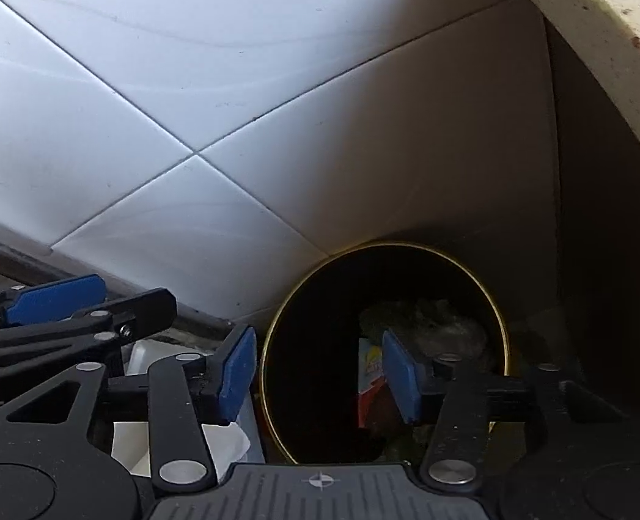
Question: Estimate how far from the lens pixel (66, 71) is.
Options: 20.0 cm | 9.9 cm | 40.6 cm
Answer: 20.0 cm

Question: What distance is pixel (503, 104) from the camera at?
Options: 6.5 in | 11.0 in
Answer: 11.0 in

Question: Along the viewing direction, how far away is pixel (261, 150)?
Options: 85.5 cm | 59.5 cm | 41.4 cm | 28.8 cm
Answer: 28.8 cm

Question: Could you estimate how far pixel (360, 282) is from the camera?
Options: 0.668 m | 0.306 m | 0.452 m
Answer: 0.452 m

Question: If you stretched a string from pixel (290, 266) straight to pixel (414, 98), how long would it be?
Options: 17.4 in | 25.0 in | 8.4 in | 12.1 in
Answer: 8.4 in

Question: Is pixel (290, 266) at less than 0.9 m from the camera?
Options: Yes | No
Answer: Yes

